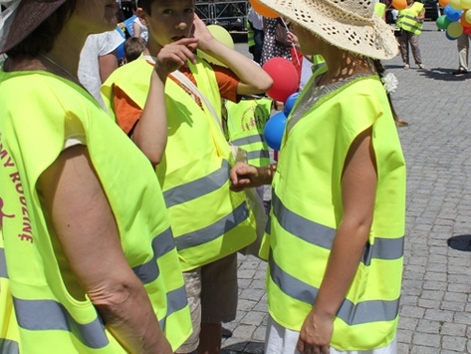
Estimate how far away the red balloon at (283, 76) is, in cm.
323.6
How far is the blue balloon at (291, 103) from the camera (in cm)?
330.3
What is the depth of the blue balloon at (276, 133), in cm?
311.3
